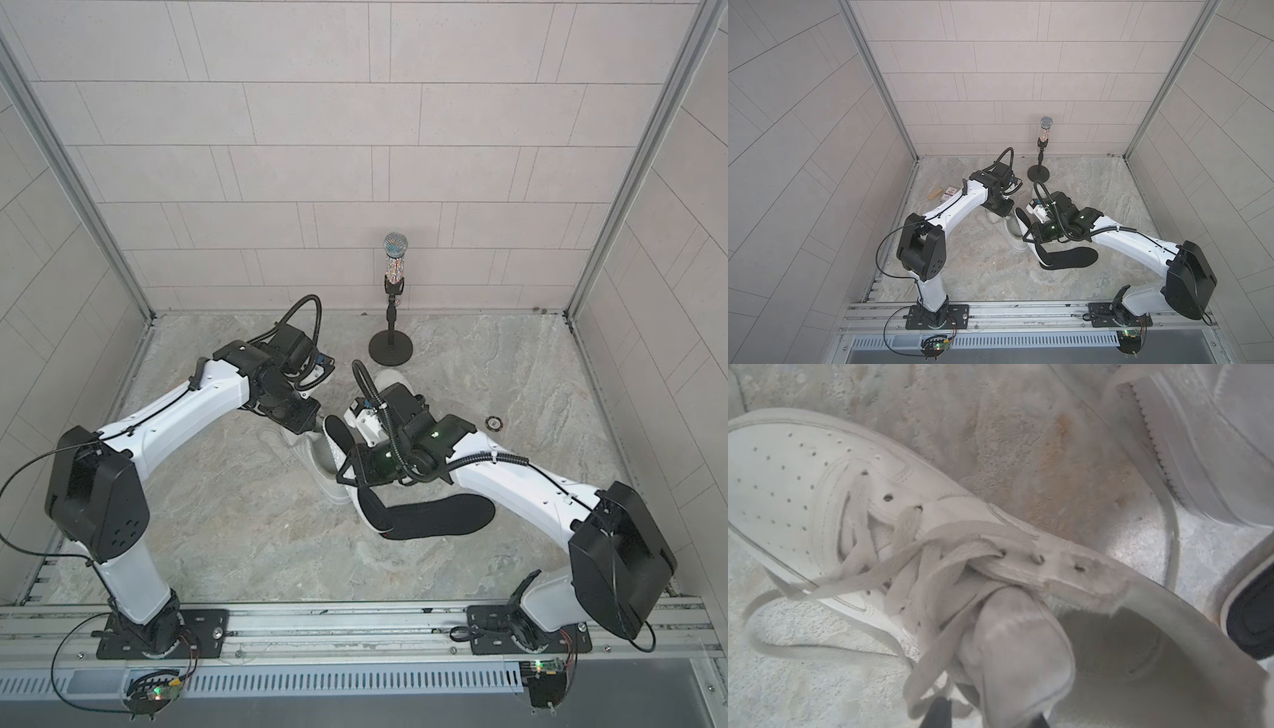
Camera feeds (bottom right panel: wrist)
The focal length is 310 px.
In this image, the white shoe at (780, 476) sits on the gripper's left.
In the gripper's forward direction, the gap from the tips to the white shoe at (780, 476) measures 8 cm.
